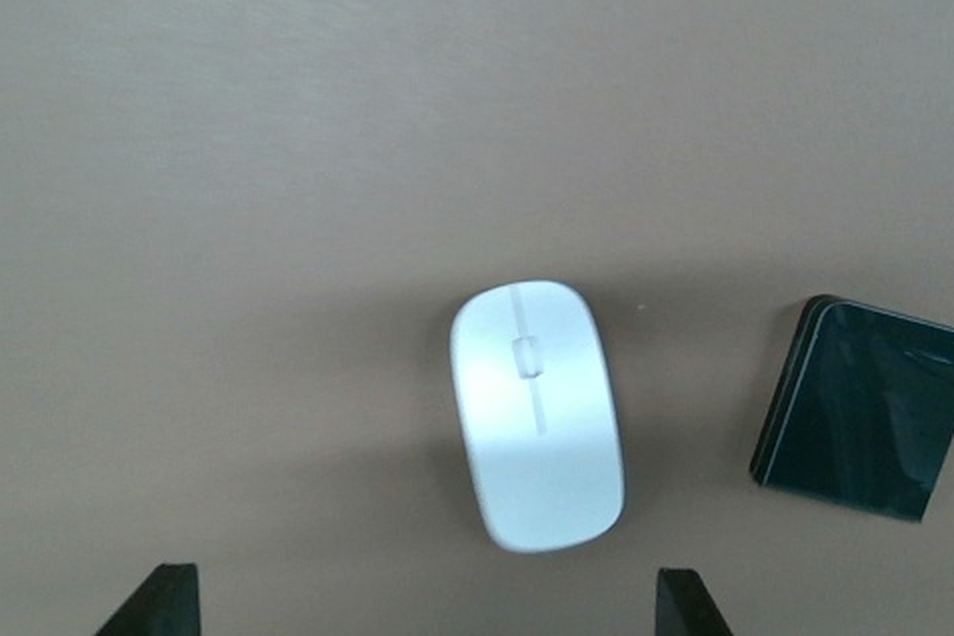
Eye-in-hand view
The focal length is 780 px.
- Let me know whether the mouse exceeds 0.04 m in width. Format: JSON
- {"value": true}
- Find the distance between the mouse and the camera. [m] Format: JSON
- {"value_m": 0.303}
- How long is the mouse in reality in m? Format: JSON
- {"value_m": 0.112}
